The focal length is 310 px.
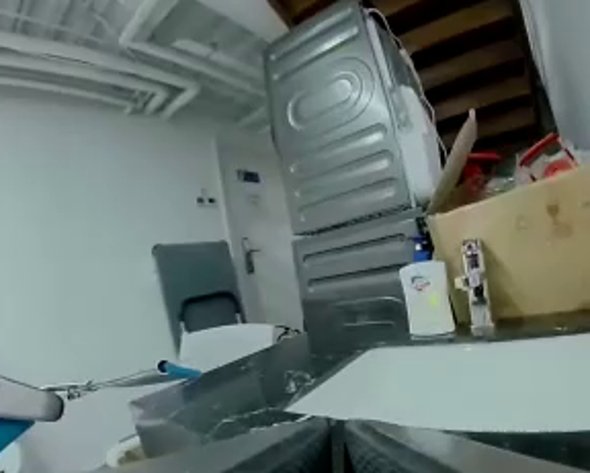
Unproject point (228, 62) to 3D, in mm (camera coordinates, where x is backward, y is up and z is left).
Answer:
(-2253, 1341, 532)

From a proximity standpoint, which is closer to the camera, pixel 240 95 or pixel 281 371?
pixel 281 371

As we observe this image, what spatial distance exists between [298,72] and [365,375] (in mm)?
1149

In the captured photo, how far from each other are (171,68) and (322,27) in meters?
1.585

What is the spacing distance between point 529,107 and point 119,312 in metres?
3.366

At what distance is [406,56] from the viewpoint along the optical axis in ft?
4.244

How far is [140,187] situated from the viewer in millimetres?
2369

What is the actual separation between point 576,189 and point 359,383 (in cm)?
51.8

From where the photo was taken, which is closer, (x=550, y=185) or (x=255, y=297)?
(x=550, y=185)

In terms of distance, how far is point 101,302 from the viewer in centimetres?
197.5

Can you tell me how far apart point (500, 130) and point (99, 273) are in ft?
10.272

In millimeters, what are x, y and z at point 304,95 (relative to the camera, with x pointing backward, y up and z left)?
(-1165, 552, -28)

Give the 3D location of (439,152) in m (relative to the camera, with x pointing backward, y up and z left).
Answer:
(-1.102, 0.334, -0.550)

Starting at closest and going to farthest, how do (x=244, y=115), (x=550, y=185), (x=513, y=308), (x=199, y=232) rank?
(x=550, y=185) → (x=513, y=308) → (x=199, y=232) → (x=244, y=115)

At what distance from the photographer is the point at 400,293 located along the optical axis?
95.1 cm

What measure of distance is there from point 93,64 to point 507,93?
288.4cm

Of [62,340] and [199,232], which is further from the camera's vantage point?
[199,232]

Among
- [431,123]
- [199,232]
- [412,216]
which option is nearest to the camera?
[412,216]

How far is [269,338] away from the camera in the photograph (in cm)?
98.5

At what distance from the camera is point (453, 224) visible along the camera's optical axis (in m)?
0.594

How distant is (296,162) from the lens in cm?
119.6

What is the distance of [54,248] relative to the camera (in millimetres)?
1835

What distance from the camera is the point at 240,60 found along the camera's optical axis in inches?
91.06
